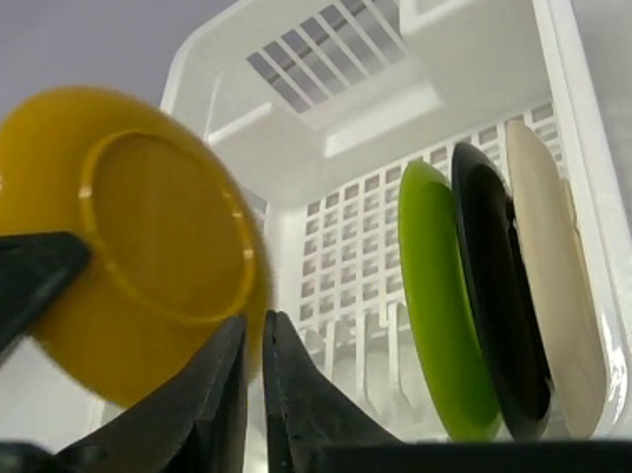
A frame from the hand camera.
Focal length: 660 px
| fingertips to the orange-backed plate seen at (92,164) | 0.13 metres. |
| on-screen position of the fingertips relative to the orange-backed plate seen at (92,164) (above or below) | Below. |
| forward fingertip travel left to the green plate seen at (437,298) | 0.08 metres. |
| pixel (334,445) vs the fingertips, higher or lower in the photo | Lower. |
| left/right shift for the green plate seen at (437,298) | Right by 0.07 metres. |
